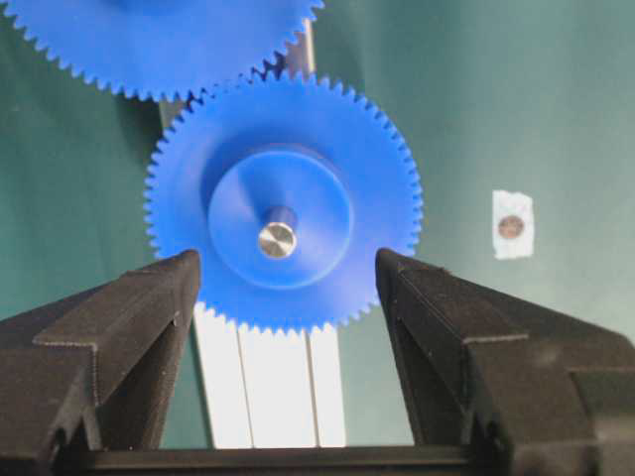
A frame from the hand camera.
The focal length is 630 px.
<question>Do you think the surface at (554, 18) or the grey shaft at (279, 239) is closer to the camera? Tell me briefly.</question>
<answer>The grey shaft at (279, 239), I think.</answer>
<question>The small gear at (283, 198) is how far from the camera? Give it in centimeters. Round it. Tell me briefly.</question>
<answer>22 centimeters from the camera.</answer>
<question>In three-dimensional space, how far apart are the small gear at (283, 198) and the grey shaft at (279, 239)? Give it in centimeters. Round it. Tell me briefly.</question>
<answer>About 2 centimeters, straight-line.</answer>
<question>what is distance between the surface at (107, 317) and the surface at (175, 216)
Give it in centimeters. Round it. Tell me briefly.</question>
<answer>About 13 centimeters.</answer>
